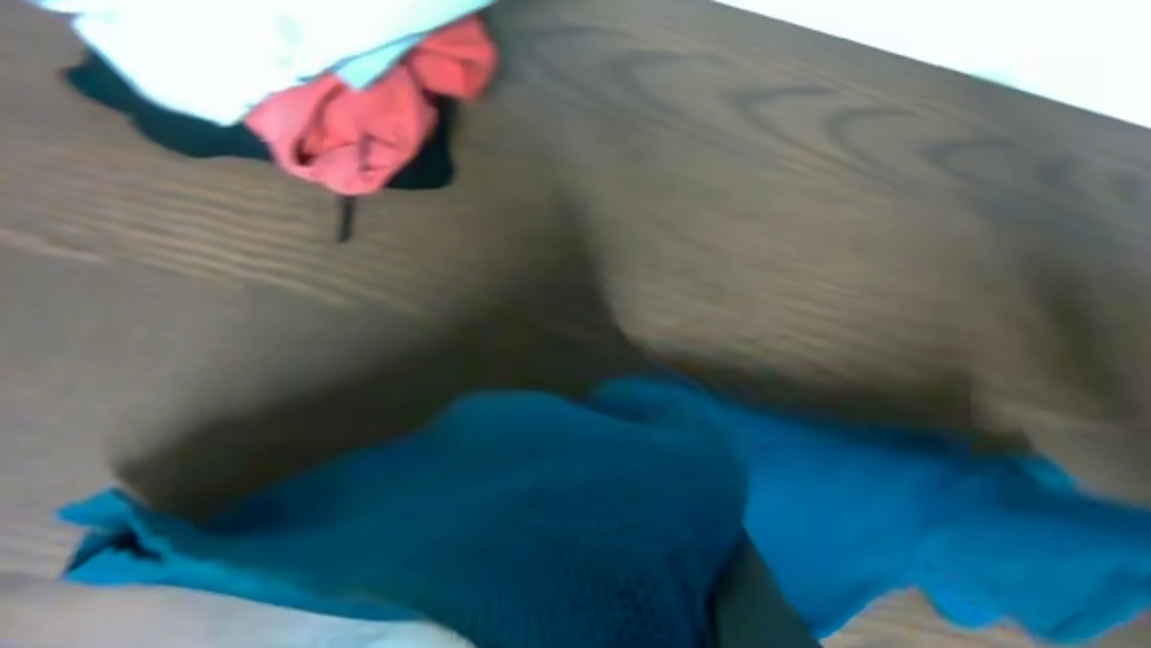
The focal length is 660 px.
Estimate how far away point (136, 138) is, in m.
0.459
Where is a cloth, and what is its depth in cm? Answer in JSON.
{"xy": [268, 3], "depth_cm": 35.0}
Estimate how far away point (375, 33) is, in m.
0.365
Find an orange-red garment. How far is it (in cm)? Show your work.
Position in the image: (344, 134)
Opposite edges: (277, 161), (488, 77)
Span in pixels = √((488 − 277)² + (161 − 77)²) = 227 px
Physical span ≈ 13.8 cm
Depth = focal length × physical span ÷ span in pixels = 660 × 13.8 ÷ 227 = 40.1 cm
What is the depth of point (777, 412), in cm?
51.6
